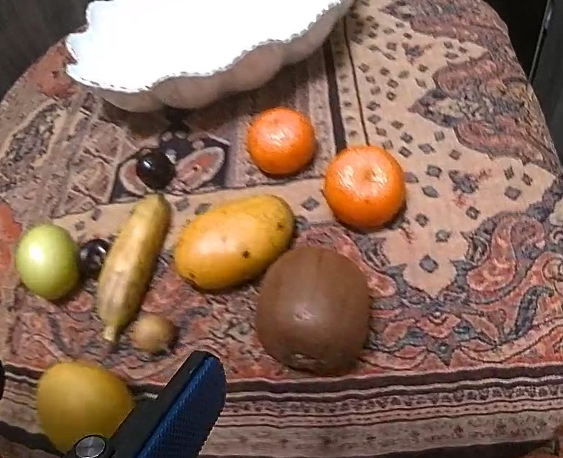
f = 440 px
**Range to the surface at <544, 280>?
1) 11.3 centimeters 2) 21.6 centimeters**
2

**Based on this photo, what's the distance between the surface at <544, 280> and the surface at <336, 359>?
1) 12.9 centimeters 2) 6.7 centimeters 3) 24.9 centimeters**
1

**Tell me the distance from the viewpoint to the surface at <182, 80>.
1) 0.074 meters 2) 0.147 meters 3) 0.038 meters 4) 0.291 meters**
4

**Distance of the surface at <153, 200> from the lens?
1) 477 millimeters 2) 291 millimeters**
2

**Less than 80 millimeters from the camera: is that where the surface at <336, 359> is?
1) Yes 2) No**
2

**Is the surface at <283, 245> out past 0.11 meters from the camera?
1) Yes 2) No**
1

